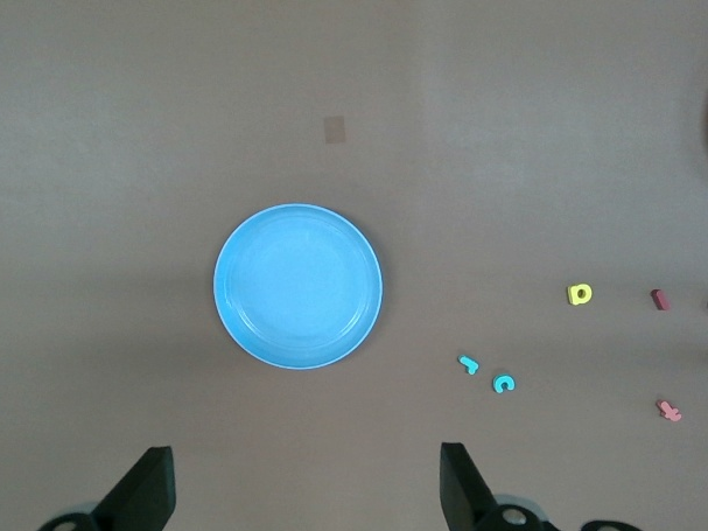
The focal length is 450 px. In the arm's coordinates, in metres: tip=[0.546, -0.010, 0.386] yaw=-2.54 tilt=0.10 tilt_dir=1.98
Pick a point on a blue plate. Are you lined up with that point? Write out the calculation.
Blue plate: at (296, 280)
Going straight down, the gripper lands at: (335, 276)
Error right in the image ≈ -0.047 m
Error up in the image ≈ -0.004 m
Image right, in the arm's axes = (cos(yaw), sin(yaw)) = (cos(-2.54), sin(-2.54)) = (-0.824, -0.566)
Image up, in the arm's axes = (-sin(yaw), cos(yaw)) = (0.566, -0.824)
Move = error right × image right + error up × image up = -0.047 × (-0.824, -0.566) + (-0.004) × (0.566, -0.824) = (0.036, 0.030) m
New position = tip + move = (0.546, -0.010) + (0.036, 0.030) = (0.582, 0.020) m
Distance to move = √(0.036² + 0.030²) = 0.047 m
Lined up (within 0.02 m)? 0.047 ≥ 0.02, so no
